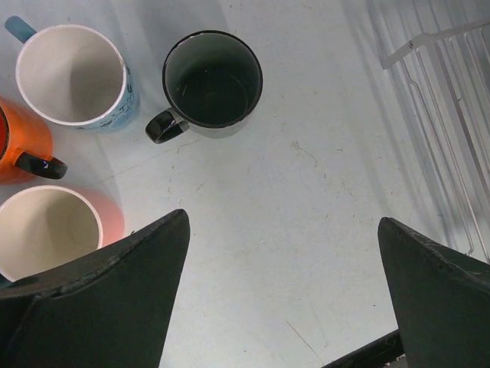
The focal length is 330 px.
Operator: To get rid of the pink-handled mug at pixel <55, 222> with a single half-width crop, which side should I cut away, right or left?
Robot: Left
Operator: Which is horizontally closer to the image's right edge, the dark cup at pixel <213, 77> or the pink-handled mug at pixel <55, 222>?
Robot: The dark cup
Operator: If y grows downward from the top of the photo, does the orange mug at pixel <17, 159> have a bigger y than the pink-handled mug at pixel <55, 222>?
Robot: No
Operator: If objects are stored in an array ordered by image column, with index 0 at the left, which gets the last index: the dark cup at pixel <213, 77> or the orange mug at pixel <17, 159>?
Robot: The dark cup
